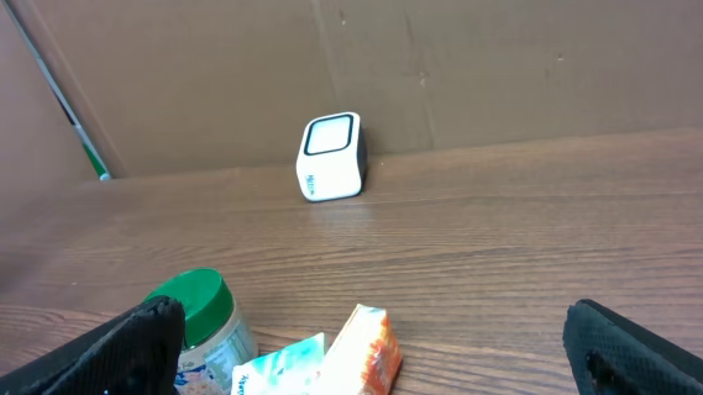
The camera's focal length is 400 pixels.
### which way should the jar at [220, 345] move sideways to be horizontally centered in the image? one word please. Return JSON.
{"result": "right"}

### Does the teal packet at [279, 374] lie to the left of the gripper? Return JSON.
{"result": true}

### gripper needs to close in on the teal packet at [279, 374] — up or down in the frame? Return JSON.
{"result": "down"}

